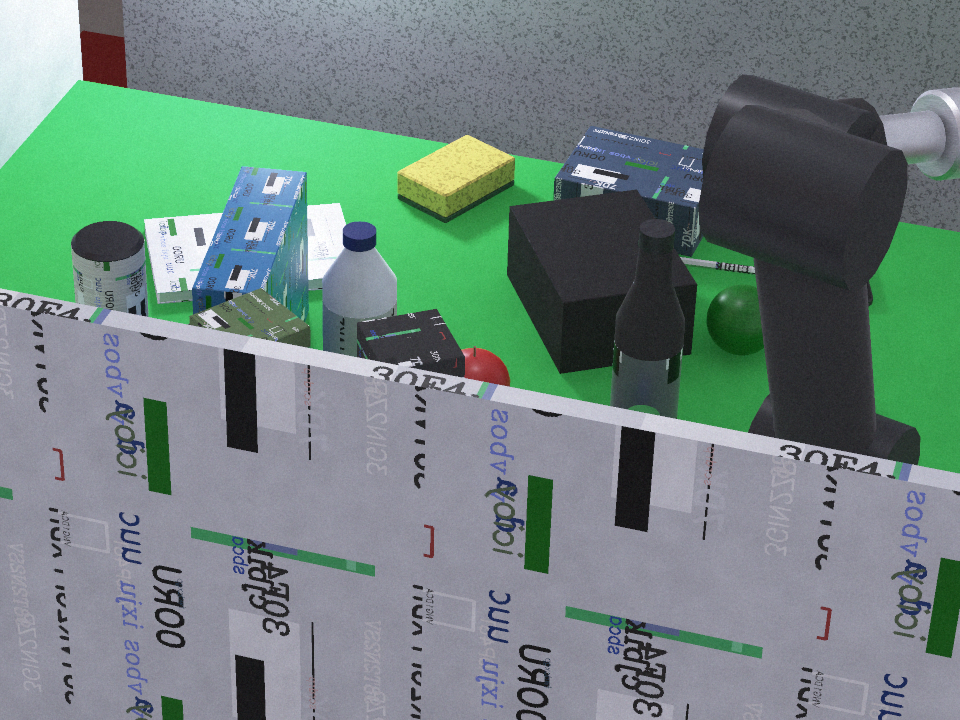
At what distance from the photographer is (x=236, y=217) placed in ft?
7.74

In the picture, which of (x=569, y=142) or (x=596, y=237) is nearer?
(x=596, y=237)

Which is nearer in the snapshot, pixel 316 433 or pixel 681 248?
pixel 316 433

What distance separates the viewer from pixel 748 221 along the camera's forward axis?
5.976 ft

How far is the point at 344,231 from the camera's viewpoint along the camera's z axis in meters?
2.31

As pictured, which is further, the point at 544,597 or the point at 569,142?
the point at 569,142

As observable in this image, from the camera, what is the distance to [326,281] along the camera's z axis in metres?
2.33

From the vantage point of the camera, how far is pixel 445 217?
265.0cm

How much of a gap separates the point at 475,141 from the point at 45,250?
45.8cm

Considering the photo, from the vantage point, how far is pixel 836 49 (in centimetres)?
278.2

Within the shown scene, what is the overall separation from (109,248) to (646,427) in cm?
72.8

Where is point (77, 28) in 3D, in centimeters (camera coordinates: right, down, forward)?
(-43.6, -35.9, 284.5)

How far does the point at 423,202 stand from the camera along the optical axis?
266.0cm

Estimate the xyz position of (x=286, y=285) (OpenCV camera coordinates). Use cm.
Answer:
(-17.5, -6.7, 237.7)

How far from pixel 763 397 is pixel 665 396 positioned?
164 millimetres

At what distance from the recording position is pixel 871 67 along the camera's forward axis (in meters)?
2.78

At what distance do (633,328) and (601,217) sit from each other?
0.941 feet
